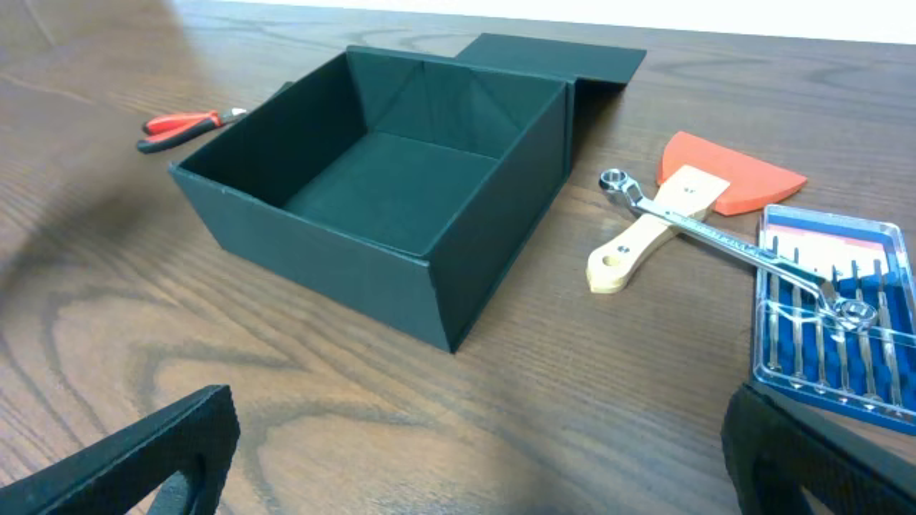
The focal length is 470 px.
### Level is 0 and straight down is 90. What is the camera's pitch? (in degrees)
46

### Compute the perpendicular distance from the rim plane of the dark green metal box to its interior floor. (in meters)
0.08

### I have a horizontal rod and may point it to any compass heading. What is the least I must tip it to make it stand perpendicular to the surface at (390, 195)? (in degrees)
88

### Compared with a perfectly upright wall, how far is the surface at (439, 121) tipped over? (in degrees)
1

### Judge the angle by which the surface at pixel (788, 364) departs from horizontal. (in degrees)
3

